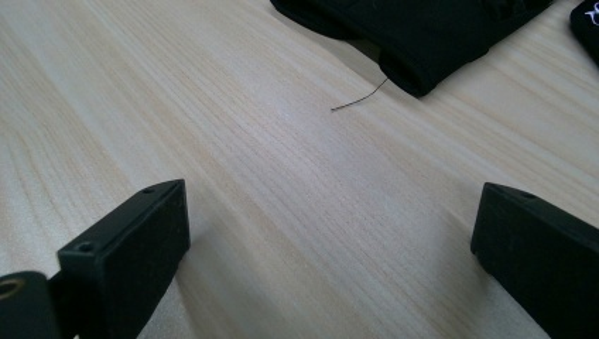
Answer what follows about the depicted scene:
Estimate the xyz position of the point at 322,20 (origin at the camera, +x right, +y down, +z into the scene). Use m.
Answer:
(0.011, -0.069, 0.143)

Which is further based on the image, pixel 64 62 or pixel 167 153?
pixel 64 62

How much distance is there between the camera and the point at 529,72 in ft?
0.44

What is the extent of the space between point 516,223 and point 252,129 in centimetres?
8.8

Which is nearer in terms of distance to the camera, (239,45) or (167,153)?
(167,153)

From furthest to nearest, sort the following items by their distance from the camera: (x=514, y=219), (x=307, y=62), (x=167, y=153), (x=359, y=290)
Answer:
(x=307, y=62)
(x=167, y=153)
(x=359, y=290)
(x=514, y=219)

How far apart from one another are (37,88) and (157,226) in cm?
11.2

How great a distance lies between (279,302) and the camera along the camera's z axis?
3.58 inches

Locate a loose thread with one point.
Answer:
(360, 98)

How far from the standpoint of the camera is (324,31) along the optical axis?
0.14 m

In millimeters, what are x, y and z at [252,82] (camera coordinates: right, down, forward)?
(-20, -37, 130)

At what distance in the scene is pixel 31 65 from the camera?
13.5 centimetres

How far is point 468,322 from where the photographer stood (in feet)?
0.29

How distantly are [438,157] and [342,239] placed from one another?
0.159ft

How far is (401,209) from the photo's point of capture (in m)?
0.10

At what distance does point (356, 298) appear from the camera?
9.2cm

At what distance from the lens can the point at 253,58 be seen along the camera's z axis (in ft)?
0.45
